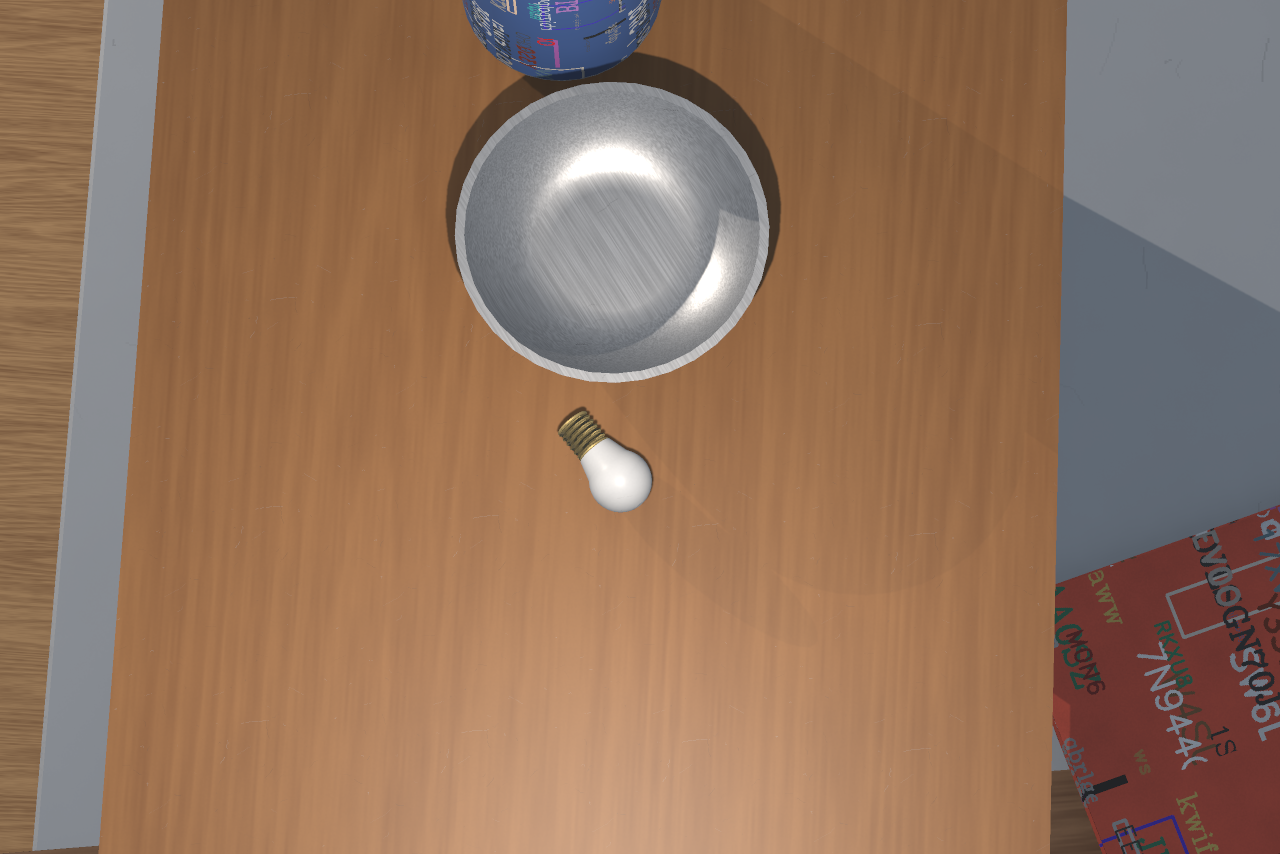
<question>From this vantage point, how far off is the bulb at pixel (607, 465)?
(A) 2.0 ft
(B) 4.4 ft</question>
<answer>(B)</answer>
<question>What depth does the camera see the bowl at pixel (612, 232) at?
(A) 4.6 ft
(B) 8.6 ft</question>
<answer>(A)</answer>
<question>I'd like to know the distance between the bowl at pixel (612, 232) and the bulb at pixel (607, 465).
(A) 0.5 ft
(B) 0.3 ft</question>
<answer>(B)</answer>
<question>Which sits in front relative to the camera, point (165, 762) or point (1091, 508)?
(A) point (165, 762)
(B) point (1091, 508)</question>
<answer>(A)</answer>
<question>What's the depth to point (941, 252)?
(A) 2.3 ft
(B) 4.6 ft
(C) 1.1 ft</question>
<answer>(B)</answer>
